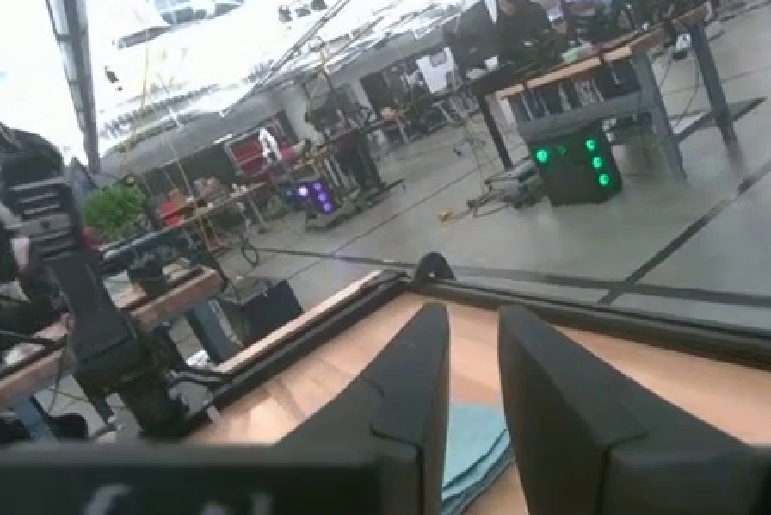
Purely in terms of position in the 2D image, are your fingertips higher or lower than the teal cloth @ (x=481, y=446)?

Higher

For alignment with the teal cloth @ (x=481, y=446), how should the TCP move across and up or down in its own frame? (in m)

Right by 0.03 m, then down by 0.22 m

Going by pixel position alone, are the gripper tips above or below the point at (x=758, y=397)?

Above

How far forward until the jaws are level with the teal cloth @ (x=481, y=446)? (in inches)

9 in

